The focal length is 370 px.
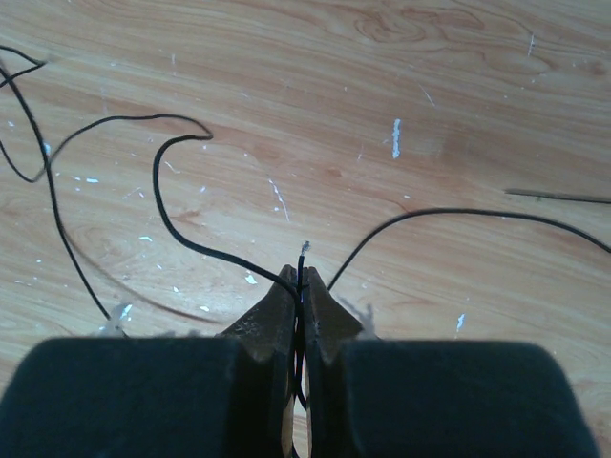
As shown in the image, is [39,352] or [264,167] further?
[264,167]

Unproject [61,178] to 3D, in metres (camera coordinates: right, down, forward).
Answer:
(-0.178, -0.035, 0.271)

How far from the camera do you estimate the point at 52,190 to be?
273 millimetres

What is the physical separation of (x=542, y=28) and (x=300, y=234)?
0.209 meters

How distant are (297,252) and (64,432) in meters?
0.243

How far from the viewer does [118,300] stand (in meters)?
0.285

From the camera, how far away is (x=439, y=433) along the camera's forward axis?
29 millimetres

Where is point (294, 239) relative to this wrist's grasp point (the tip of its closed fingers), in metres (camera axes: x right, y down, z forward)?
(0.000, -0.010, 0.121)

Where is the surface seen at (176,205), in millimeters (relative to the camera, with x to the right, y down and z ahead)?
(-92, -15, 270)

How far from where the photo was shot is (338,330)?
0.084 m

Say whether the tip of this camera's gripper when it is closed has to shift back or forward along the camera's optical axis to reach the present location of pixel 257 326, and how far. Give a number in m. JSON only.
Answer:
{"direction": "back", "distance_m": 0.063}

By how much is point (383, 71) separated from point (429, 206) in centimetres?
9.8

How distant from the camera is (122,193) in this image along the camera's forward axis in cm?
27.1

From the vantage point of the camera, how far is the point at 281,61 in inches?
9.82

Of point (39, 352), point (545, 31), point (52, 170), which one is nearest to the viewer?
point (39, 352)

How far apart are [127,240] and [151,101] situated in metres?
0.103

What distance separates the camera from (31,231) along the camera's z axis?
28.0 centimetres

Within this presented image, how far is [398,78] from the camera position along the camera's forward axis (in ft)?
0.812

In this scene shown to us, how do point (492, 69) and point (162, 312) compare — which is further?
point (162, 312)

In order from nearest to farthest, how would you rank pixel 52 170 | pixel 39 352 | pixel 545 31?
pixel 39 352 < pixel 545 31 < pixel 52 170

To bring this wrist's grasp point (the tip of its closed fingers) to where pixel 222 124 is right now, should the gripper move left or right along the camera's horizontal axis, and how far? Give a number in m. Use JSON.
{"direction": "left", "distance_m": 0.049}

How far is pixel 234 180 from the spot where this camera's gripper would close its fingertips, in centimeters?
13.4

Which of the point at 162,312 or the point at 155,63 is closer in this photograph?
the point at 155,63

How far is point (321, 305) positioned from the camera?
0.331ft

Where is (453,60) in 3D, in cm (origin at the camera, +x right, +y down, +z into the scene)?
(10.0, -11.0, 24.4)

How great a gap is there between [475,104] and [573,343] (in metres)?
0.191

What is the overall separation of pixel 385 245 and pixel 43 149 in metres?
0.258
